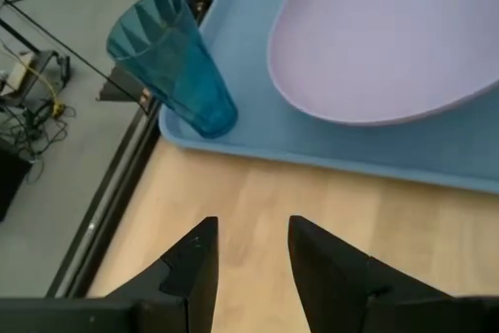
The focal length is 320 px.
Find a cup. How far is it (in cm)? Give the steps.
Position in the image: (174, 63)
Opposite edges: (154, 96), (203, 41)
Apparent size = sqrt((203 - 154)^2 + (96 - 41)^2) = 74 px
Physical size ≈ 7.6 cm
Depth = focal length * physical size / apparent size = 320 * 7.6 / 74 = 32.9 cm
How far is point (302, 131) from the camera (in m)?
0.353
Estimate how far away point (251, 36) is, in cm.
45.2
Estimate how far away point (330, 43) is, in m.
0.343
